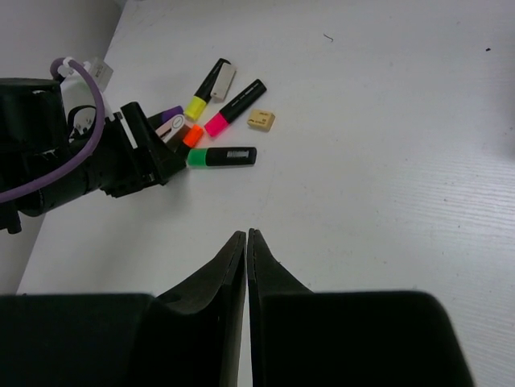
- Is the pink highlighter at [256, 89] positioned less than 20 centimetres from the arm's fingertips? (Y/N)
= N
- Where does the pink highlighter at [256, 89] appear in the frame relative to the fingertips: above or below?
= above
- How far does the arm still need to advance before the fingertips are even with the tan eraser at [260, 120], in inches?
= 10.6
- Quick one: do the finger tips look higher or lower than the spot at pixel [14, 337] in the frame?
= higher
